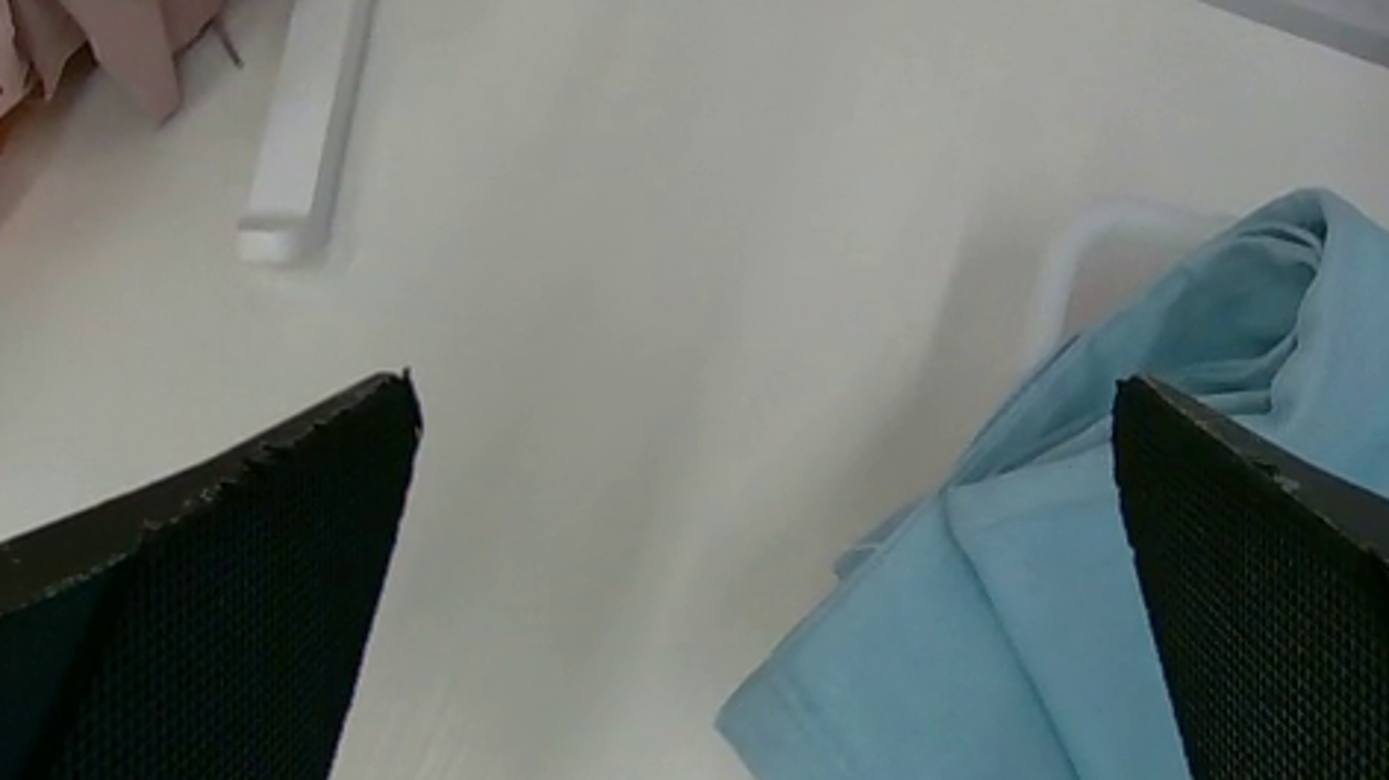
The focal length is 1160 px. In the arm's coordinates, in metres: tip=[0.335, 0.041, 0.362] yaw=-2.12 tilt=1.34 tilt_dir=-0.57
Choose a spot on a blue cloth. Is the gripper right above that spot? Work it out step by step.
Blue cloth: pixel (966, 731)
Going straight down, the gripper lands at: (675, 683)
Error right in the picture ≈ 0.084 m
Error up in the picture ≈ -0.025 m
Picture right, in the arm's axes = (cos(yaw), sin(yaw)) = (cos(-2.12), sin(-2.12)) = (-0.522, -0.853)
Picture up, in the arm's axes = (-sin(yaw), cos(yaw)) = (0.853, -0.522)
Move = error right * picture right + error up * picture up = 0.084 * (-0.522, -0.853) + (-0.025) * (0.853, -0.522) = (-0.065, -0.059) m
New position = tip + move = (0.335, 0.041) + (-0.065, -0.059) = (0.270, -0.018) m
Distance to move = sqrt((-0.065)^2 + (-0.059)^2) = 0.088 m
Lined up (within 0.02 m)? 0.088 >= 0.02, so no
